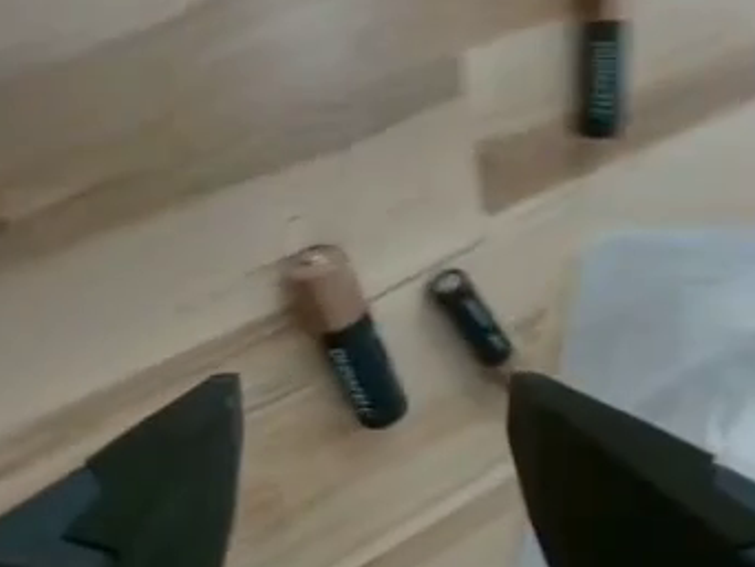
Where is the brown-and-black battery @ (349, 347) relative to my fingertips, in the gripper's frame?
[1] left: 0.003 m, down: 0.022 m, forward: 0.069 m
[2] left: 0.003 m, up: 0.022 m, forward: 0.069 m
1
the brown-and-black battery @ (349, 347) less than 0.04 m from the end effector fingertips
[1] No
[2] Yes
1
